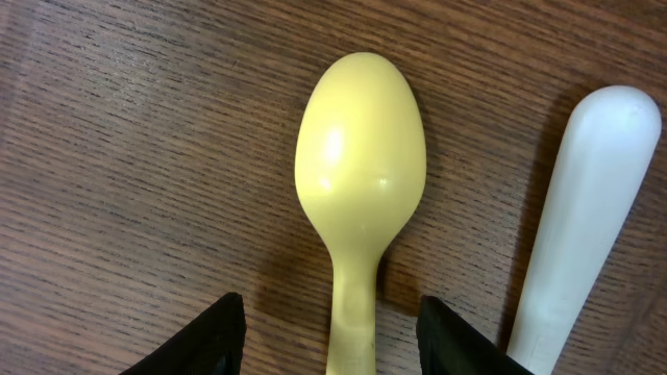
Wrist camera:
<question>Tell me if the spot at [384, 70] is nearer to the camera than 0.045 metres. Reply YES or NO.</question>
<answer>NO</answer>
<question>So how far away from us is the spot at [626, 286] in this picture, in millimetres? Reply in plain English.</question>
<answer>The spot at [626, 286] has a depth from the camera of 97 millimetres.</answer>
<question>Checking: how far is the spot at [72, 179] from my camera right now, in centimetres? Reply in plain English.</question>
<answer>The spot at [72, 179] has a depth from the camera of 9.8 centimetres.</answer>
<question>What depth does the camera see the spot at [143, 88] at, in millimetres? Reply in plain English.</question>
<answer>The spot at [143, 88] sits 94 millimetres from the camera.</answer>
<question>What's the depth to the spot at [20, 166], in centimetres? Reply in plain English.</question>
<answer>The depth of the spot at [20, 166] is 9.8 centimetres.</answer>
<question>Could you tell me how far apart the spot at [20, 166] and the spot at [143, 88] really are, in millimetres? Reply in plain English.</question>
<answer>A string stretched from the spot at [20, 166] to the spot at [143, 88] would measure 45 millimetres.</answer>
